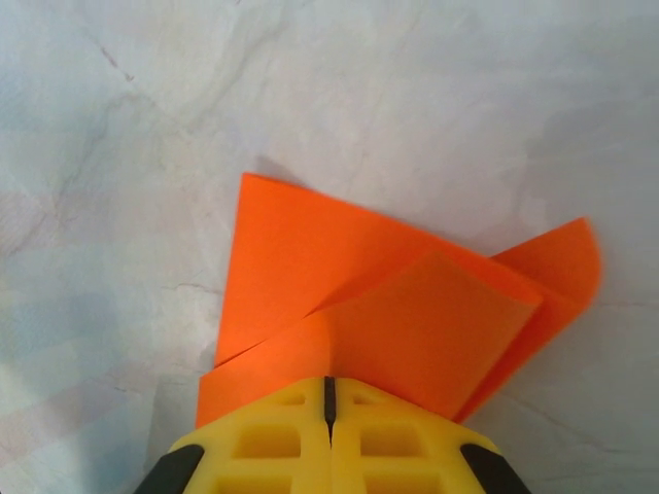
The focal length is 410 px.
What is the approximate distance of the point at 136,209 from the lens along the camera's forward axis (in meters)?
0.127

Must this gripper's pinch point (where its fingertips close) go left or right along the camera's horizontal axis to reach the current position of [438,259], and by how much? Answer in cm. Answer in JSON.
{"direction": "right", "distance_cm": 1.9}

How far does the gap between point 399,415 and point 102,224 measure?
0.119 meters

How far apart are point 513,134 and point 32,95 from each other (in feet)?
0.560

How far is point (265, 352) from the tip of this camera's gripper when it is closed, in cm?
2.0

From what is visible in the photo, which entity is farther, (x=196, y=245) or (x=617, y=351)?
(x=196, y=245)

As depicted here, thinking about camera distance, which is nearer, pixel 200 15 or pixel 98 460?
pixel 200 15

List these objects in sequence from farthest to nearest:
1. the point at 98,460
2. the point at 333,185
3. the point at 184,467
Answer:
1. the point at 98,460
2. the point at 333,185
3. the point at 184,467

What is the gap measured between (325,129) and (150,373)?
10.4 cm

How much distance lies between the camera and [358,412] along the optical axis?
0.073 m

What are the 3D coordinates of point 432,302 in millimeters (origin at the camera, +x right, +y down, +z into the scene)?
(20, 10, 74)

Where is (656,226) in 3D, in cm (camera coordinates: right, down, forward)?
(4.9, -0.3, 5.9)

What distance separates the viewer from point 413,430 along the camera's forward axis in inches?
2.69

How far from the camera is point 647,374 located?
0.204 ft

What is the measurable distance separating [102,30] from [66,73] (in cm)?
2.6

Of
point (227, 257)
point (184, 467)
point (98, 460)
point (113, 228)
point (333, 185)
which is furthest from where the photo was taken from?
point (98, 460)

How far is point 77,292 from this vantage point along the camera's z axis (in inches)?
6.15

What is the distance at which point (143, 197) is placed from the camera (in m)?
0.124

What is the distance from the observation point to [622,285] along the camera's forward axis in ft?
0.204

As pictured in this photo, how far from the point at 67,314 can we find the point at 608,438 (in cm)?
18.1

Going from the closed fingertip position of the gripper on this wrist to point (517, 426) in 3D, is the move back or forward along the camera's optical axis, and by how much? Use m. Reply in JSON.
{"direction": "back", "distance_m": 0.019}

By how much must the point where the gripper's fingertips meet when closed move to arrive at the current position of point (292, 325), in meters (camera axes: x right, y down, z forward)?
(-0.009, -0.017, 0.001)

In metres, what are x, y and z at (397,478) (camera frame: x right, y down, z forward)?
(0.010, 0.032, 0.056)

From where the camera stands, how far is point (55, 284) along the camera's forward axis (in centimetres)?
16.6

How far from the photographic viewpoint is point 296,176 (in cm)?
9.2

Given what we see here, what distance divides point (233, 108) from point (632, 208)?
0.276ft

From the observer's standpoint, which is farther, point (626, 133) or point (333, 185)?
point (333, 185)
